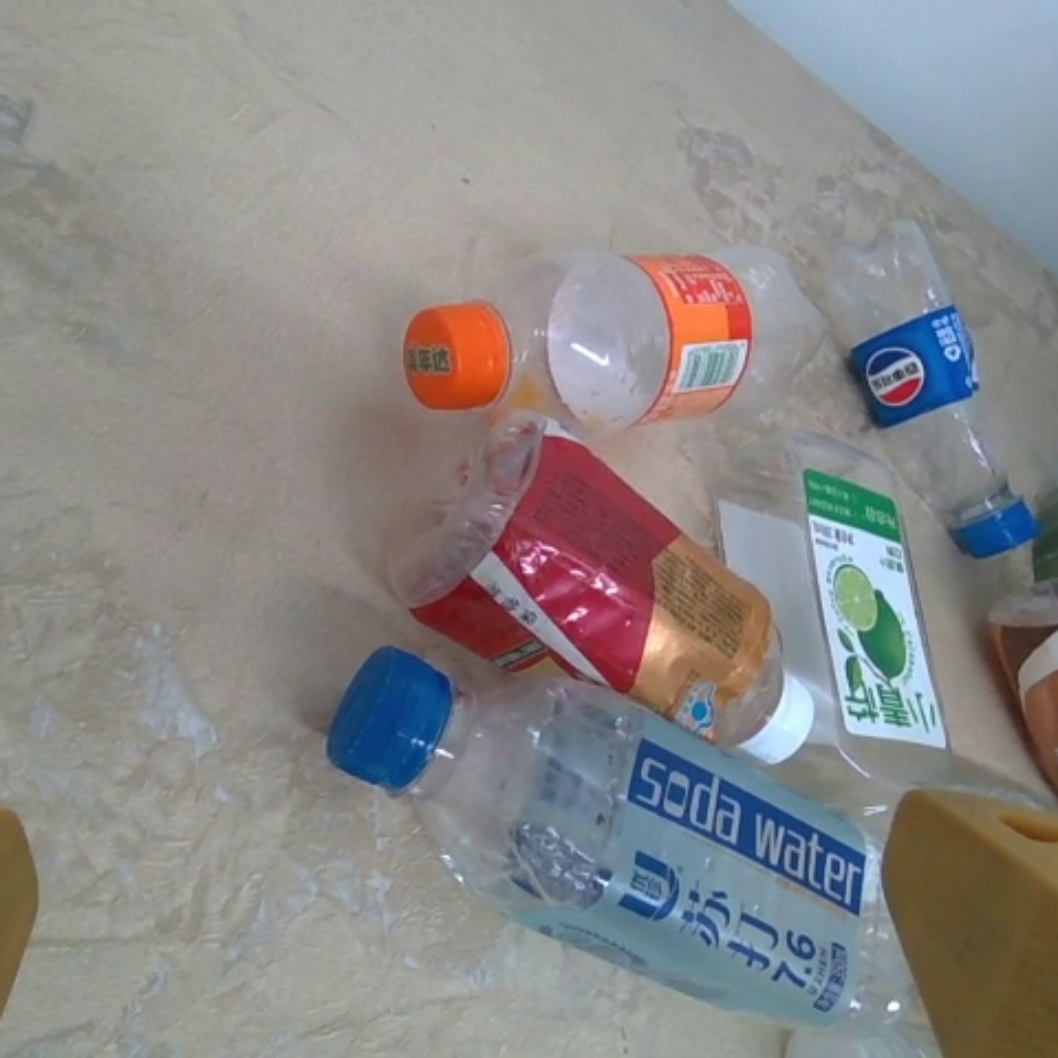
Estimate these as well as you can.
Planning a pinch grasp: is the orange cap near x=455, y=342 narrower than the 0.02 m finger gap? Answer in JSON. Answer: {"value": false}
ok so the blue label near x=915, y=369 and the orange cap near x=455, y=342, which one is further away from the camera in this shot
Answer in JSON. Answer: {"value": "blue label"}
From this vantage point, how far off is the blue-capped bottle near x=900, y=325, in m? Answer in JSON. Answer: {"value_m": 0.384}
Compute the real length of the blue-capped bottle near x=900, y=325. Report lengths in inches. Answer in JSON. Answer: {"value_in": 6.1}
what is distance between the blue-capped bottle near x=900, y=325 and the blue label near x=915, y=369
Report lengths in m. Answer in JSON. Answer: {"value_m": 0.022}
